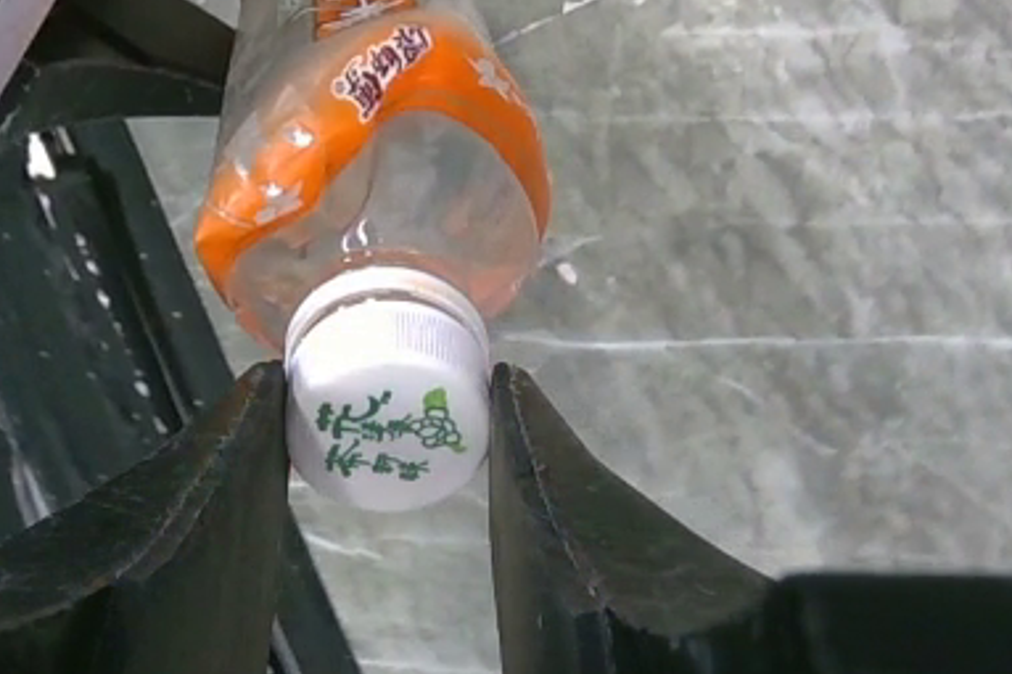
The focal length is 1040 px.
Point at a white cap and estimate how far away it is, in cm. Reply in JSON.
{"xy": [389, 360], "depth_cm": 13.9}
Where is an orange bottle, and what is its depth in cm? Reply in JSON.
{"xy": [379, 204], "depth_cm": 17.7}
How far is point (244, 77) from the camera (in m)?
0.210
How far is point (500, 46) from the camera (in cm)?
36.6
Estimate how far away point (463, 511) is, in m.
0.385
